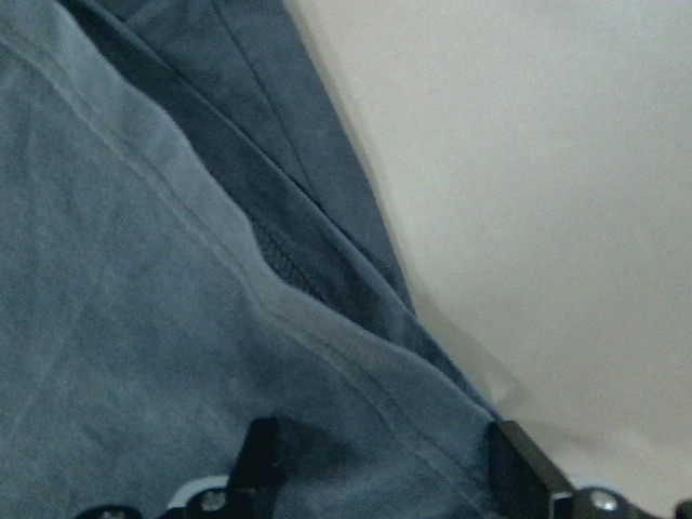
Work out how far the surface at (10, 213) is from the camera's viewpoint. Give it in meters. ~0.164 meters
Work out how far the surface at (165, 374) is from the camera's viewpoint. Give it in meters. ~0.160 meters
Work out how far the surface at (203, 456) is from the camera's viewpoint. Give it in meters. ~0.156 meters
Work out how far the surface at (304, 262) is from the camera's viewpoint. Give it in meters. ~0.159 meters
